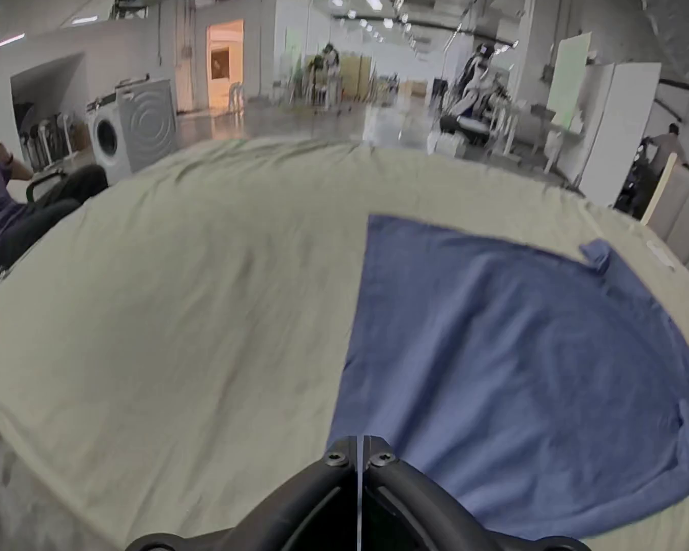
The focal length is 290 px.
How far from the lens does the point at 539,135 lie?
4.08 metres

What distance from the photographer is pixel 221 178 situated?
2.167 ft

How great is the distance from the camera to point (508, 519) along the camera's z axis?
14.7 cm

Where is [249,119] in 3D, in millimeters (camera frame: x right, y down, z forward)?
(-1665, -2769, 4502)

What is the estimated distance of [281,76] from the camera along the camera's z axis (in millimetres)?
5558

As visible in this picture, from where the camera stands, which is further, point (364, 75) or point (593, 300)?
point (364, 75)

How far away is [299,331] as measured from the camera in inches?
11.78

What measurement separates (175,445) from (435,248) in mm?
423

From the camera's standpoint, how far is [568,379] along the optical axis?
0.25 metres

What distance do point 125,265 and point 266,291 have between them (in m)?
0.26

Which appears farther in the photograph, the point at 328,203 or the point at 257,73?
the point at 257,73

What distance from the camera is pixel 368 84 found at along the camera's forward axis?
5875mm

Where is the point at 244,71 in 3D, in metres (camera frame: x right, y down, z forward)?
(-2.354, -4.855, 5.557)

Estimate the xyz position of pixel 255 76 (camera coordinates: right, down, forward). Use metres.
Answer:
(-2.083, -4.675, 5.605)

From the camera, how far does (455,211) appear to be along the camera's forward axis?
56.5cm

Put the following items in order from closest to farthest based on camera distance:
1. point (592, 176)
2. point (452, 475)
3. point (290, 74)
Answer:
point (452, 475) → point (592, 176) → point (290, 74)

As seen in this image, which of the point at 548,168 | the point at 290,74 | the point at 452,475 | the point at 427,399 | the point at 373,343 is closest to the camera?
the point at 452,475

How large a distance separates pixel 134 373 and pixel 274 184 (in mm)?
487

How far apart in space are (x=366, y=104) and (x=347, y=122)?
2.25 meters

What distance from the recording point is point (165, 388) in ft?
0.76

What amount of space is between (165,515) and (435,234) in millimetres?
510

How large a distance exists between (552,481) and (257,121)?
5.21 metres

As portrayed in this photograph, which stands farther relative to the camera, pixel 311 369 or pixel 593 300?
pixel 593 300
